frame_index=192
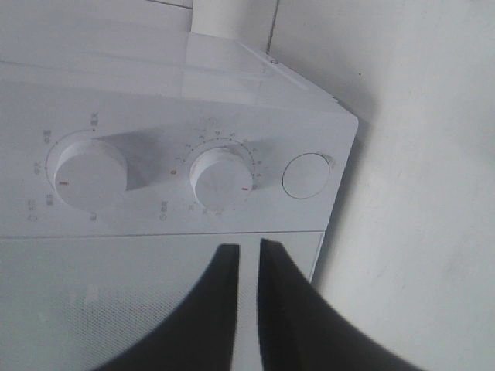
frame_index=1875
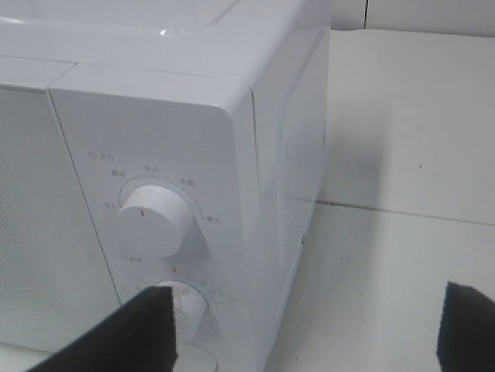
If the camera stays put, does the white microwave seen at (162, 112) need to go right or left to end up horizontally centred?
Right.
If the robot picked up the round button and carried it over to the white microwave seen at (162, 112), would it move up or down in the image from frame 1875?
Up.
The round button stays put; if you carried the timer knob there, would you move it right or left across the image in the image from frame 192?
Right.
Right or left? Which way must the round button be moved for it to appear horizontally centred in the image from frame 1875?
Right.
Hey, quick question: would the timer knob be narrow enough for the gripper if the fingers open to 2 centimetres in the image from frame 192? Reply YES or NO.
NO.
